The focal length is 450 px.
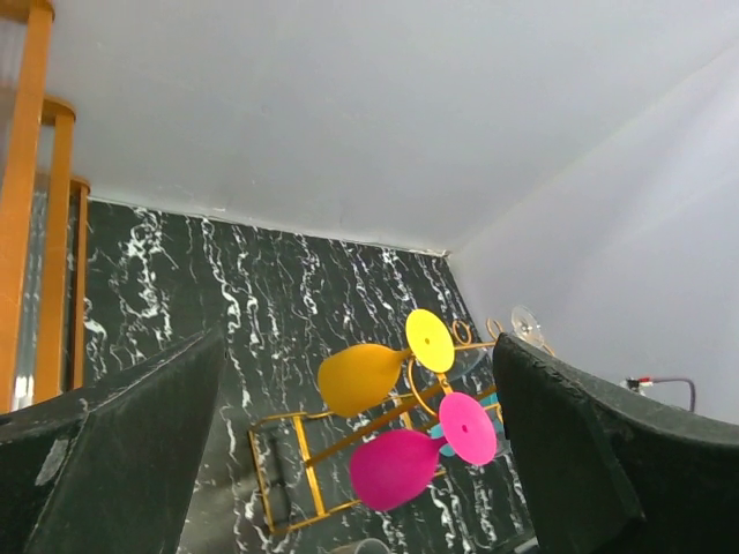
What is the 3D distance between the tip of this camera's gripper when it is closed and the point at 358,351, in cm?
41.3

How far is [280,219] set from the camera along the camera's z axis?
0.969 m

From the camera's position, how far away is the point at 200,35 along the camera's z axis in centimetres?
59.8

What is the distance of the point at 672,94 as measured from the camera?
0.960m

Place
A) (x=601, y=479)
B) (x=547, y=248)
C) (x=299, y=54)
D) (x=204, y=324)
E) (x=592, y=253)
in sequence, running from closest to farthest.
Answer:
1. (x=601, y=479)
2. (x=299, y=54)
3. (x=204, y=324)
4. (x=592, y=253)
5. (x=547, y=248)

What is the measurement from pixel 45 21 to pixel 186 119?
21.9 centimetres

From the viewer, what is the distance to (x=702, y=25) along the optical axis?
2.820 ft

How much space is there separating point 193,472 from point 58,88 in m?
0.662

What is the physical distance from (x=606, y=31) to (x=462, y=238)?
0.617 m

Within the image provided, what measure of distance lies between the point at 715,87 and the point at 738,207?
0.256 metres

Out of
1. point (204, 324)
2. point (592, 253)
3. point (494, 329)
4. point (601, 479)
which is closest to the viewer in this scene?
point (601, 479)

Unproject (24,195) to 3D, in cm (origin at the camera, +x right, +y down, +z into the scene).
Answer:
(-27.4, -6.9, 36.4)

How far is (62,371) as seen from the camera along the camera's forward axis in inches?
22.10

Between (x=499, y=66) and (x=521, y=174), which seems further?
(x=521, y=174)

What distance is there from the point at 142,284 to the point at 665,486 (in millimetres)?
750

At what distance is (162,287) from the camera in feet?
2.373

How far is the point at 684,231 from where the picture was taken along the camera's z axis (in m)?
0.915

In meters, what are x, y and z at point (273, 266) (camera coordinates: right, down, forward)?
(-0.174, -0.028, 0.898)

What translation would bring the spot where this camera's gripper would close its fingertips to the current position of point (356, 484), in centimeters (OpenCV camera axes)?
(-0.4, 22.1, 38.0)

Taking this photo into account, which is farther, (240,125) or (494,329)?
(494,329)

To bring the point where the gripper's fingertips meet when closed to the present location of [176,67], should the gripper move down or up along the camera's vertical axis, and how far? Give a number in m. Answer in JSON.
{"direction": "up", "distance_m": 0.314}

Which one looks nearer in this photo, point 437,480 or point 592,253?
point 437,480

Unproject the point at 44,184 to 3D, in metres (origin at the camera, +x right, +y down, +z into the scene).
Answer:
(-0.478, -0.145, 0.675)

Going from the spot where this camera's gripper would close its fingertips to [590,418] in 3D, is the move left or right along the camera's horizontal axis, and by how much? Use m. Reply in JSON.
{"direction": "right", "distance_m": 0.045}

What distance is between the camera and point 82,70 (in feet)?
1.914

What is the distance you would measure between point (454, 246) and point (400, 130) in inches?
21.09

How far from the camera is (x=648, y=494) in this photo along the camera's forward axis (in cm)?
6.7
